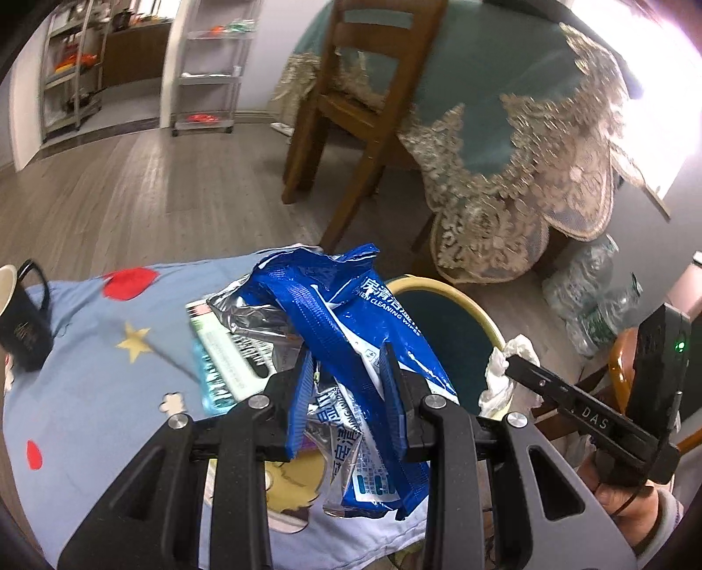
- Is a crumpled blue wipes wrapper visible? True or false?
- True.
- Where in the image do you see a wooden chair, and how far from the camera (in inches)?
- column 351, row 109, 21.6 inches
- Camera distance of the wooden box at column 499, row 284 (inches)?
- The camera can't see the wooden box from here.
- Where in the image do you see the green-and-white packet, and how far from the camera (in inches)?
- column 220, row 350, 9.8 inches
